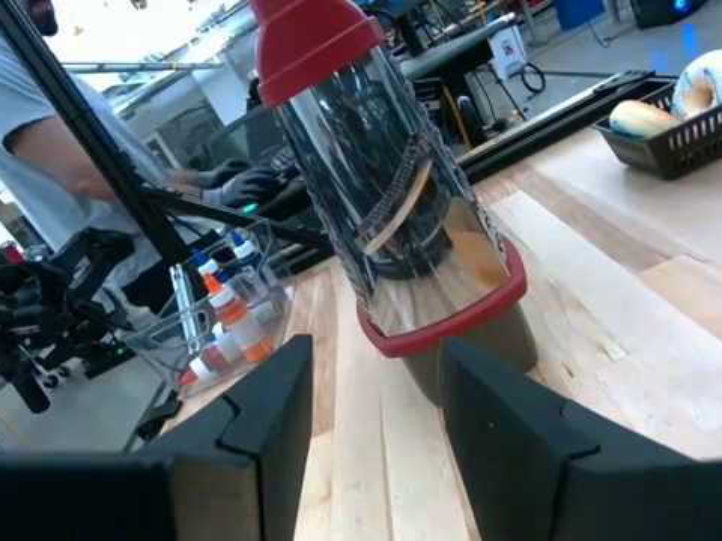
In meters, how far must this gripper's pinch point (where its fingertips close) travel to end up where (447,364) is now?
0.016

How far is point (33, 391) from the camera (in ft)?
2.448

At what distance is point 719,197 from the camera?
42.5 cm

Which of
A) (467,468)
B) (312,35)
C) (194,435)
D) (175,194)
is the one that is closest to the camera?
(194,435)

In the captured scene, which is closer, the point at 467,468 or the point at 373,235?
the point at 467,468

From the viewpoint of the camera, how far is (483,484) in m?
0.083

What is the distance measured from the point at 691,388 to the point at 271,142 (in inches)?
73.26

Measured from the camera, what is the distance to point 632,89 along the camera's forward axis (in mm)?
707

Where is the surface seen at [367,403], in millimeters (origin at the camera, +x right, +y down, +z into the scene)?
(5, 113, 416)

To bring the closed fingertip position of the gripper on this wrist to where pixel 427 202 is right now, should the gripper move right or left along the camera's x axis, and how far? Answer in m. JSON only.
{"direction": "right", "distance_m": 0.037}

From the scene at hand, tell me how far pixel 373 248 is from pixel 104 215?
95.4 cm

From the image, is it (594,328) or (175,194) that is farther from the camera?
(175,194)

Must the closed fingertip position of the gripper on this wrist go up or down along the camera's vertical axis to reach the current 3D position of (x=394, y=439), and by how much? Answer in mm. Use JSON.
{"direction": "down", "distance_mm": 106}

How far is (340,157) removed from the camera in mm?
292

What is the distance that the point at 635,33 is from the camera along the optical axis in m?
4.722

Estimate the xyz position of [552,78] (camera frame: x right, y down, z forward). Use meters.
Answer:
(1.851, -1.858, 4.852)

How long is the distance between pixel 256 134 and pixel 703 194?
1825 millimetres

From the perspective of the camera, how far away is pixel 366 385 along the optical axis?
0.438 m

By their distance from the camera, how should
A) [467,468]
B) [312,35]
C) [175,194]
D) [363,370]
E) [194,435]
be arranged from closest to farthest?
1. [194,435]
2. [467,468]
3. [312,35]
4. [363,370]
5. [175,194]

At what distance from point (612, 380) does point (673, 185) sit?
256 millimetres

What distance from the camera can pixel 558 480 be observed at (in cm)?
6.1

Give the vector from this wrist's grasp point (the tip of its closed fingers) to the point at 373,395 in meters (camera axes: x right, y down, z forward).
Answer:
(0.006, 0.088, 0.310)

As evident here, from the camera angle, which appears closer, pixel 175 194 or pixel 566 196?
pixel 566 196

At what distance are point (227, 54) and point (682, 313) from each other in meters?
5.711

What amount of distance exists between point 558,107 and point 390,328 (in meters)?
0.628

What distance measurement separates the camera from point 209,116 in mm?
5249

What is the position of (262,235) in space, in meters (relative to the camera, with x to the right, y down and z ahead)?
(-0.153, -0.055, 0.752)
